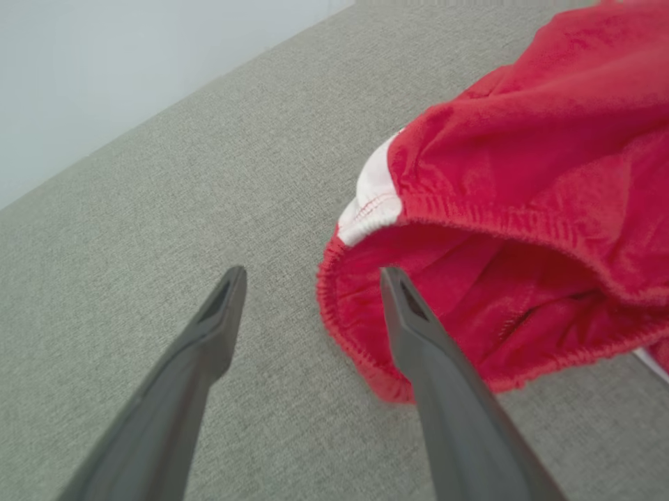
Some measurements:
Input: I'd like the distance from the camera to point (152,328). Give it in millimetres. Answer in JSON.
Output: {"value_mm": 160}
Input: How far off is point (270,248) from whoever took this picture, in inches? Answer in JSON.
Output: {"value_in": 6.7}
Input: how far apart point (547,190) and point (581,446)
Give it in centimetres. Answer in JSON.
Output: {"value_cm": 8.8}
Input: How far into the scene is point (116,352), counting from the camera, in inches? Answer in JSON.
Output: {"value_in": 6.2}
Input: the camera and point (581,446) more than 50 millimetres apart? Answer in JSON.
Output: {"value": true}
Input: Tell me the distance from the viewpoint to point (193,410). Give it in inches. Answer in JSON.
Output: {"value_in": 2.6}
